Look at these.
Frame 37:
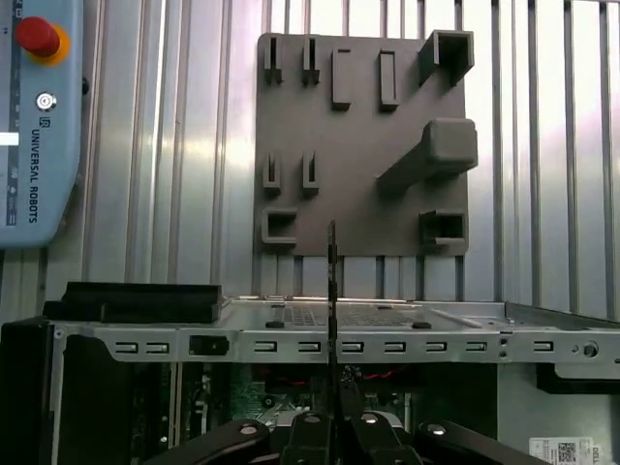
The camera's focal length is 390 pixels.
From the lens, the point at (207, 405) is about twenty-eight centimetres away.
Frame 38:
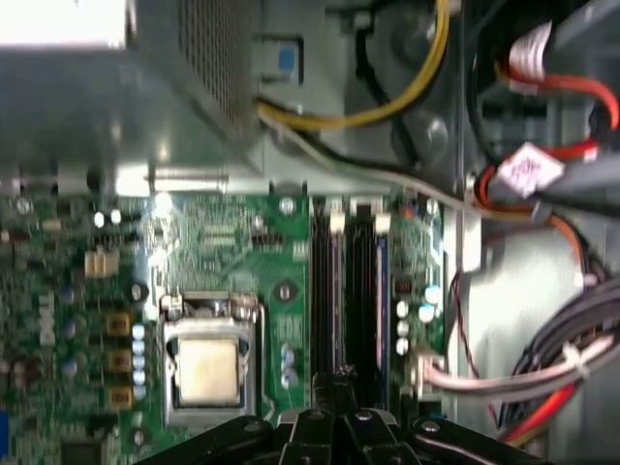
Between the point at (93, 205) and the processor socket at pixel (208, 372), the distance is ten centimetres.
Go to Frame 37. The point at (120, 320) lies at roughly twenty-one centimetres from the camera.
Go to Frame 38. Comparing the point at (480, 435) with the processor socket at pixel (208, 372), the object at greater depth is the processor socket at pixel (208, 372).
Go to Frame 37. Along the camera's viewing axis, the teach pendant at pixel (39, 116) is thirty-two centimetres out.
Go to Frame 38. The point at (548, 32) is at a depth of thirteen centimetres.
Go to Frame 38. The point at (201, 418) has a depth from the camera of nineteen centimetres.
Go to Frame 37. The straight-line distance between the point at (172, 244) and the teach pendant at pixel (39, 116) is fifteen centimetres.
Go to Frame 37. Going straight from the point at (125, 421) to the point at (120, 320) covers eighteen centimetres.
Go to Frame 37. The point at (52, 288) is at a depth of thirty-five centimetres.
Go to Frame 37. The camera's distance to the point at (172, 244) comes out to thirty-six centimetres.
